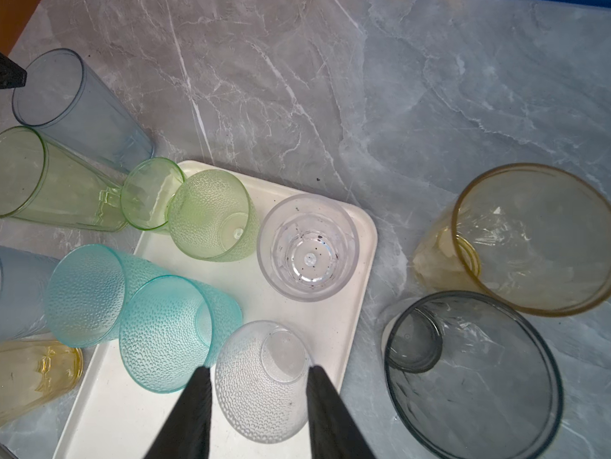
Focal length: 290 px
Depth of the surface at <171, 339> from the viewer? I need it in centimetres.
20.5cm or so.
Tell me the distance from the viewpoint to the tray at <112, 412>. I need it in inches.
Estimated at 12.0in.
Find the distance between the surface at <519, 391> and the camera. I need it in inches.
About 7.0in.
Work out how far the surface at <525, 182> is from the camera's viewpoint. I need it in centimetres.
The camera is 19.3cm from the surface at <525, 182>.
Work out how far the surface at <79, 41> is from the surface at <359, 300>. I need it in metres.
Roughly 0.589m in a straight line.
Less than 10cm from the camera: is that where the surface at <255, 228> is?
nope
